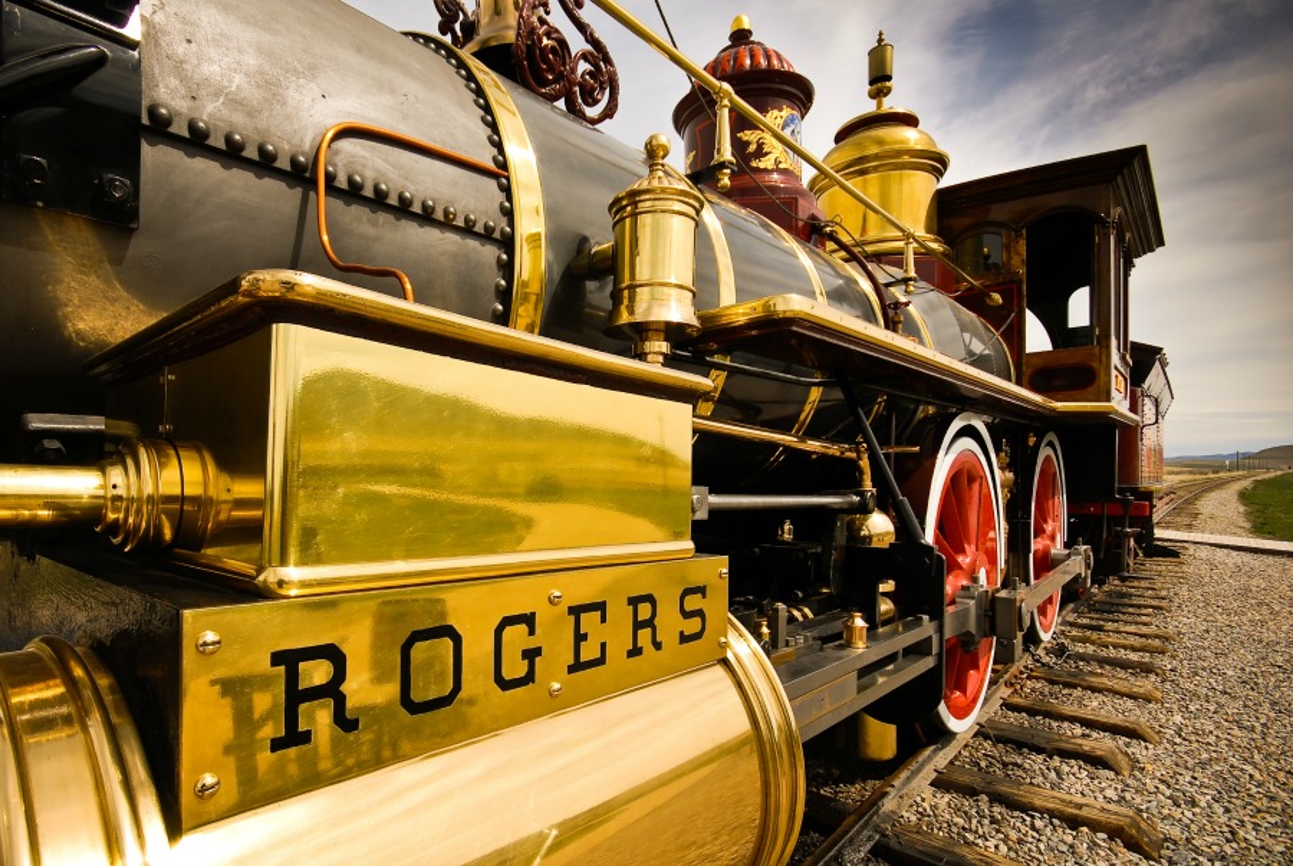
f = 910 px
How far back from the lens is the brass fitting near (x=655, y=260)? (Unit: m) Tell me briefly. Close to 1.65 m.
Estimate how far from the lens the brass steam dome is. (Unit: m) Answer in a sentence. The depth is 4.87 m.
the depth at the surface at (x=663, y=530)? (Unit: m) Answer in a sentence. The surface at (x=663, y=530) sits about 1.46 m away.
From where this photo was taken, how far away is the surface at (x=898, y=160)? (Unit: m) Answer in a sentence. It's about 4.85 m away.
